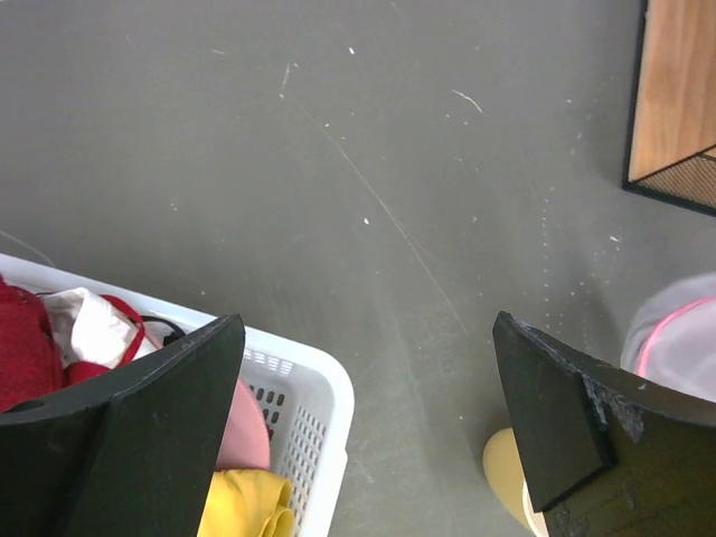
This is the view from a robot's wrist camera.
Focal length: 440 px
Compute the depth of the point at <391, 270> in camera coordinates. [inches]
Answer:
~17.0 in
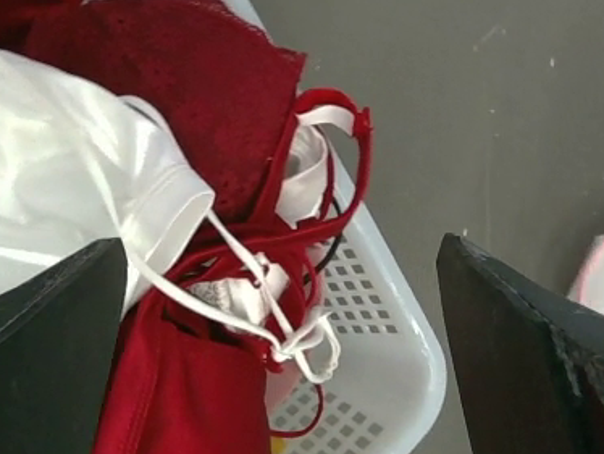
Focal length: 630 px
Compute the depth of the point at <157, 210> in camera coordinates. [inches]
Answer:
~9.8 in
